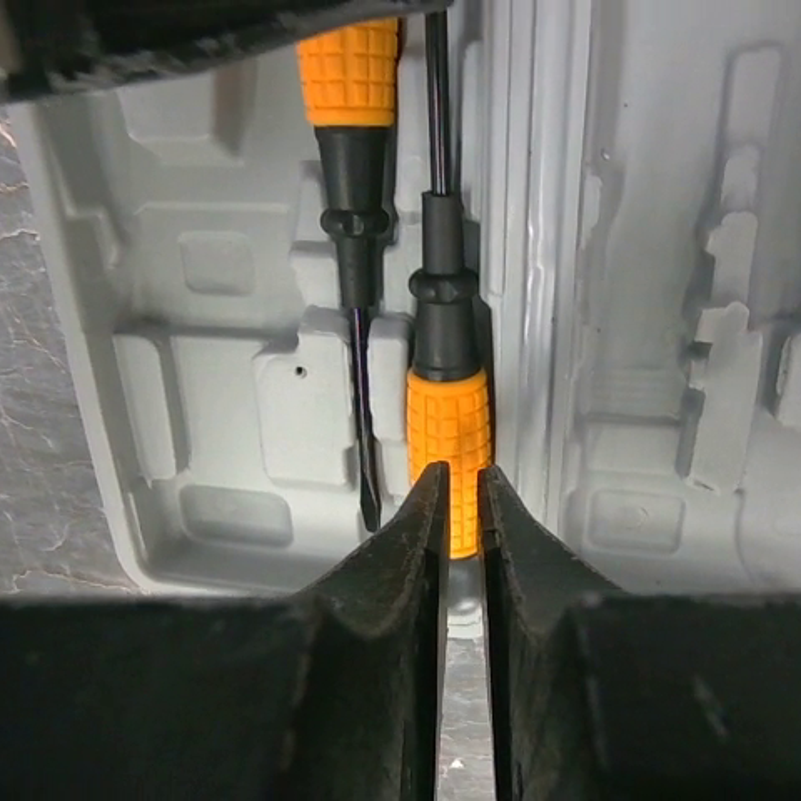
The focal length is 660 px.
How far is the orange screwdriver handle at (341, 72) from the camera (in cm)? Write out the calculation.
Physical size ~ 2.0 cm
Edge pixels: (301, 72), (394, 72)
Size in the image = 394 - 301 = 93 px
Depth = focal length * physical size / size in the image = 660 * 2.0 / 93 = 14.2 cm
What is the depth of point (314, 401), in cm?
17.3
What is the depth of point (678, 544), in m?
0.184
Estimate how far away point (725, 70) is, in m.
0.138
